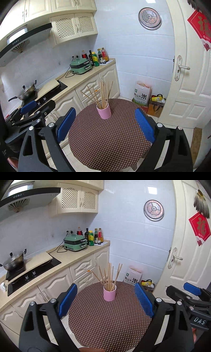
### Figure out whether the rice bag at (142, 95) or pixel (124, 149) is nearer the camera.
I'd say pixel (124, 149).

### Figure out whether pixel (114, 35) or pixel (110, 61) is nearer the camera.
I'd say pixel (114, 35).

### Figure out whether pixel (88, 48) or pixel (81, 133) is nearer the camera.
I'd say pixel (81, 133).

